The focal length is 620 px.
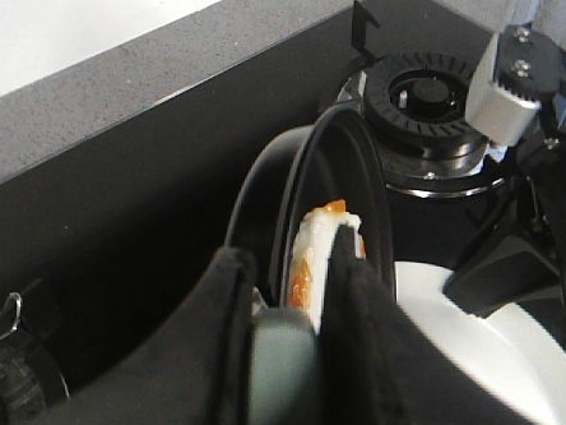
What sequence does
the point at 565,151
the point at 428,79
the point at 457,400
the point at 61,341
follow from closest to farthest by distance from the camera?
the point at 457,400, the point at 565,151, the point at 61,341, the point at 428,79

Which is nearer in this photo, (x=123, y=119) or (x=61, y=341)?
(x=61, y=341)

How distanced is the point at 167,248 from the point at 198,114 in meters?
0.148

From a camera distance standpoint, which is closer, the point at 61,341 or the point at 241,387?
the point at 241,387

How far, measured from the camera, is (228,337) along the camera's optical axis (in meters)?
0.083

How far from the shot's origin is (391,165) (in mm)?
497

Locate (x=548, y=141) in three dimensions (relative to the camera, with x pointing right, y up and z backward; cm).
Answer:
(12.4, 3.3, -28.8)

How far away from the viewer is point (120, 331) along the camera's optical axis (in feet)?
1.371

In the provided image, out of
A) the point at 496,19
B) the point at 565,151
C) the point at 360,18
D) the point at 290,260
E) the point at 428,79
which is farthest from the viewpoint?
the point at 496,19

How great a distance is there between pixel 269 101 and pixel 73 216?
197mm

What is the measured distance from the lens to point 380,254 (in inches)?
10.31

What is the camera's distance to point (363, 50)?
58.3 centimetres

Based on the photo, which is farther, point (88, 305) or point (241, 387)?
point (88, 305)

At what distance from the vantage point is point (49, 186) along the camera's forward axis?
1.635ft

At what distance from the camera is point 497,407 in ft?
0.221

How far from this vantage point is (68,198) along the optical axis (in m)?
0.491

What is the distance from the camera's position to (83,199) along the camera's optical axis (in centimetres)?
48.9

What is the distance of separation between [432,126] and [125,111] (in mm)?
271

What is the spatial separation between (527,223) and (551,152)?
37mm

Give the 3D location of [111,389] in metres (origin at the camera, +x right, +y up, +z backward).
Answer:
(-0.018, -0.018, -0.067)

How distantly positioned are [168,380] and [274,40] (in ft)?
1.939

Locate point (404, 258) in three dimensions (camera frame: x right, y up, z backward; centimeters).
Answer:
(8.7, -3.3, -45.0)

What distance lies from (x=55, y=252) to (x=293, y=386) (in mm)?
404
